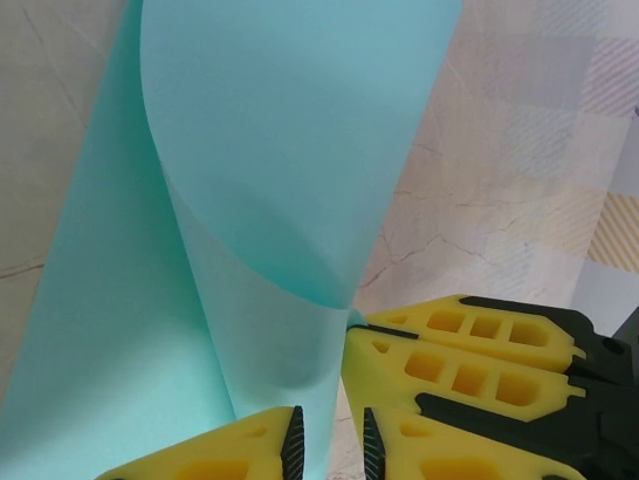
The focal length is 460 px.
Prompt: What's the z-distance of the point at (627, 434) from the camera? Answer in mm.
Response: roughly 95 millimetres

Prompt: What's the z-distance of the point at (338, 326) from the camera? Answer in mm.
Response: roughly 127 millimetres

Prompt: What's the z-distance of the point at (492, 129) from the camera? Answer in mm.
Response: roughly 205 millimetres

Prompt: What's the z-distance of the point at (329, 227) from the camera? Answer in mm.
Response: roughly 134 millimetres

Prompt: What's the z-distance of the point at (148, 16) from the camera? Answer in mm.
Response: roughly 80 millimetres

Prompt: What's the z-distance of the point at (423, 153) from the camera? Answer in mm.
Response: roughly 165 millimetres

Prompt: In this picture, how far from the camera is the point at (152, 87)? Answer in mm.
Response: roughly 84 millimetres

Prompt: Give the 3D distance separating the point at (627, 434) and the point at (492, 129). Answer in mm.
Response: roughly 143 millimetres

